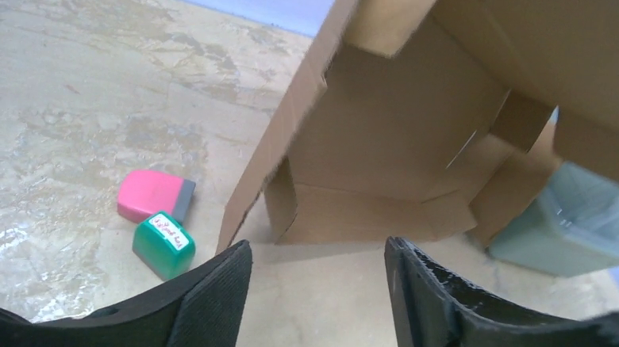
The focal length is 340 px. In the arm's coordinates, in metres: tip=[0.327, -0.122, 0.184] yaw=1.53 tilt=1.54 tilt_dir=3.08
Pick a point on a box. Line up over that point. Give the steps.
Box: at (405, 151)
Spot straight below the gripper: (227, 340)
Offset right in the image ≈ 0.129 m
Offset up in the image ≈ 0.189 m
Image right, in the arm's axes = (cos(yaw), sin(yaw)) = (cos(1.53), sin(1.53)) = (0.041, 0.999)
Image up, in the arm's axes = (-sin(yaw), cos(yaw)) = (-0.999, 0.041)
Move = offset right * image right + offset up * image up = 0.129 * (0.041, 0.999) + 0.189 * (-0.999, 0.041) = (-0.184, 0.137) m
New position = tip + move = (0.327, -0.122) + (-0.184, 0.137) = (0.143, 0.015) m
Length of the move = sqrt((-0.184)^2 + 0.137^2) = 0.229 m
Lined up before moving (within 0.02 m)? 0.229 >= 0.02, so no
